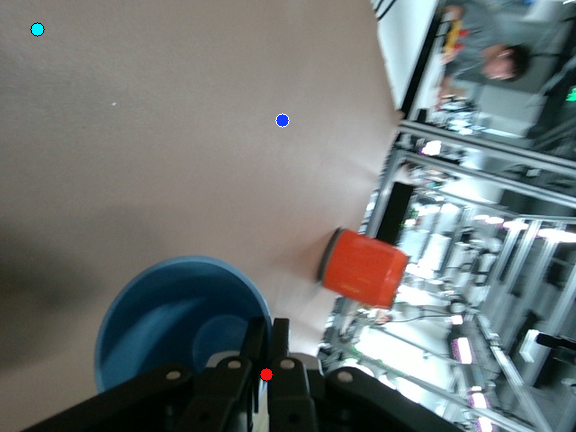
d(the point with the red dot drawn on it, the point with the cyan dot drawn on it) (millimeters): 191
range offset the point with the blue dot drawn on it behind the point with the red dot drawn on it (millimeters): 298
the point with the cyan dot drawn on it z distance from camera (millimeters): 165
